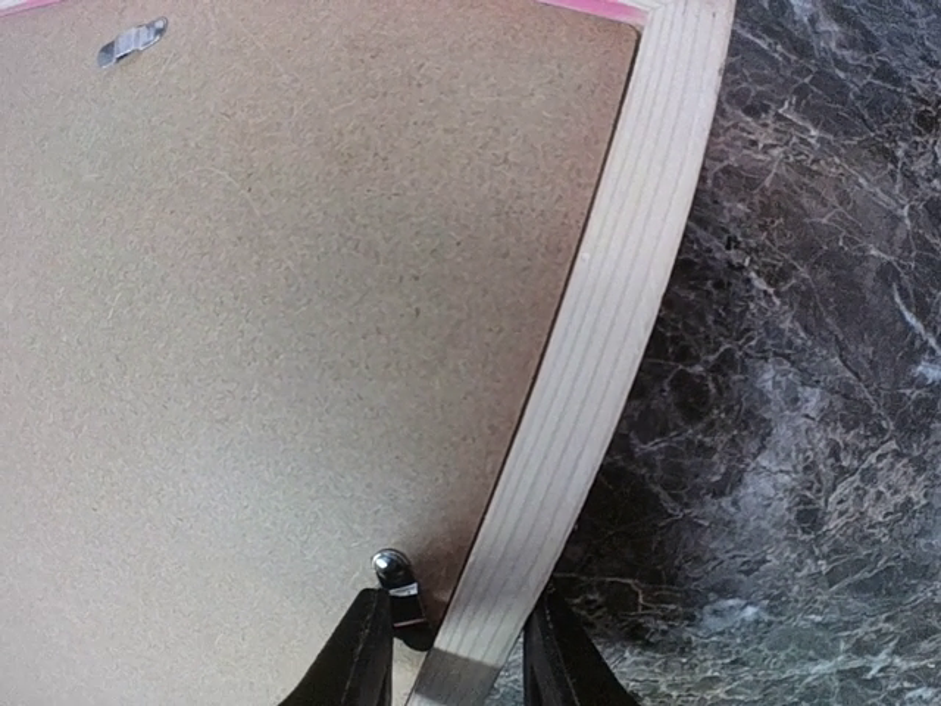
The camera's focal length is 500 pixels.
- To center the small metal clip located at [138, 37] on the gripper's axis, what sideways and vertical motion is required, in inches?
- 3.4 inches left / 4.8 inches up
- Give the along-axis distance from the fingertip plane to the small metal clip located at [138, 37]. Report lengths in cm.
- 6.4 centimeters
